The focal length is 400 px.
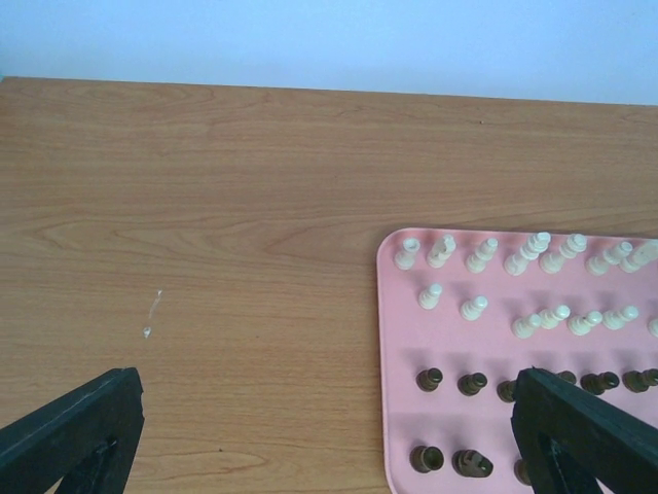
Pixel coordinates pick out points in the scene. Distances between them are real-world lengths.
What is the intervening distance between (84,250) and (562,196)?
451 mm

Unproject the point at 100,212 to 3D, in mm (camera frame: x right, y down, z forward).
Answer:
(-204, -33, 362)

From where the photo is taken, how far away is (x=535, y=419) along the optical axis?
8.6 cm

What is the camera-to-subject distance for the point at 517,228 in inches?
14.81

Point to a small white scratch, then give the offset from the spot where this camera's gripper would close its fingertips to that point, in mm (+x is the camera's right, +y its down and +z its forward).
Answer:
(151,314), offset (-139, 17, 223)

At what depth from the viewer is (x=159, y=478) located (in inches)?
10.39

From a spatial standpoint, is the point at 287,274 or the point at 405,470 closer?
the point at 405,470

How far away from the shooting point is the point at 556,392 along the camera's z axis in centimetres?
7.8

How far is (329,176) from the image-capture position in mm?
396

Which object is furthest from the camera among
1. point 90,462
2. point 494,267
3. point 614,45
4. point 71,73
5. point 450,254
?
point 71,73

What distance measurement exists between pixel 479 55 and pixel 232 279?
13.69 inches

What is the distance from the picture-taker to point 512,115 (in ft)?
1.480

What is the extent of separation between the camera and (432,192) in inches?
15.43

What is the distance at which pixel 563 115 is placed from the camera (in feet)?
1.496

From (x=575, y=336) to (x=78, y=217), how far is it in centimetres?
43.8

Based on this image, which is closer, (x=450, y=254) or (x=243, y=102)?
(x=450, y=254)

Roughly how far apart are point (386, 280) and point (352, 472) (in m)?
0.147

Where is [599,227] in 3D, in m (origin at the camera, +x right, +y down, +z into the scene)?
(0.263, -0.020, 0.381)
